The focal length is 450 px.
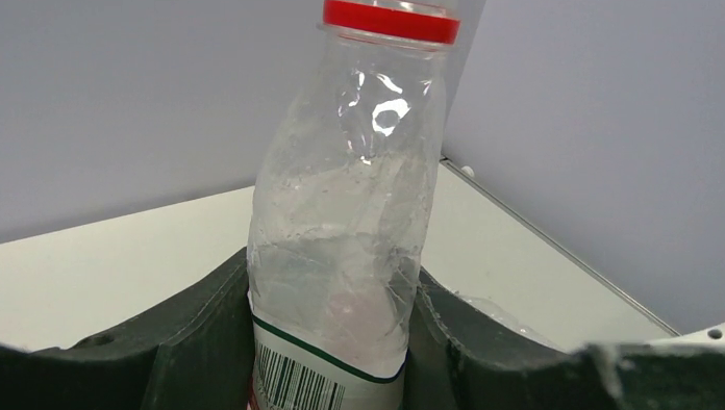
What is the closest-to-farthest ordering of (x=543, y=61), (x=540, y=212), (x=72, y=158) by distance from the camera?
(x=72, y=158) → (x=543, y=61) → (x=540, y=212)

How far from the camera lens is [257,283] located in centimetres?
10.7

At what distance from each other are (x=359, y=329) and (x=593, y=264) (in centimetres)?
92.3

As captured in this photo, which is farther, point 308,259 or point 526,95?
point 526,95

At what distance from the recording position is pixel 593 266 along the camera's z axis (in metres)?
0.898

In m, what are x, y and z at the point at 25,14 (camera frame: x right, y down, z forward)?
(-0.397, -0.225, 0.508)

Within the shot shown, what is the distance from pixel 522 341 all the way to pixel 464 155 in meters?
1.060

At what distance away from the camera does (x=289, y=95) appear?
802mm

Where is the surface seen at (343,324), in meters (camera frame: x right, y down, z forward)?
(-0.004, 0.026, 0.098)

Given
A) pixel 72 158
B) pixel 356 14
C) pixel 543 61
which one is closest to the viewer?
pixel 356 14

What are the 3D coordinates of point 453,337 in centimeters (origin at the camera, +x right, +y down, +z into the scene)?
(1.6, 2.3, 7.8)

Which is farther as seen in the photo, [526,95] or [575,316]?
[526,95]

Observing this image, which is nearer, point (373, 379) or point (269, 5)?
point (373, 379)

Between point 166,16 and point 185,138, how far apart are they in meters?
0.197

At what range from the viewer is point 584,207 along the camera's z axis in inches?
34.98

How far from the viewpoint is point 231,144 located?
78.9 cm

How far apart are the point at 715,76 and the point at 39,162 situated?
98.8 cm

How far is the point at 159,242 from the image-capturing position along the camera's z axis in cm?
69.6

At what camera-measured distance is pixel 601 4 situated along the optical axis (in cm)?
78.6

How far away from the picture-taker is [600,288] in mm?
809

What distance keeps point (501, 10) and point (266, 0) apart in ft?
1.693

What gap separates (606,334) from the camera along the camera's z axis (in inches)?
29.33

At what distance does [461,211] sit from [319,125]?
848 millimetres
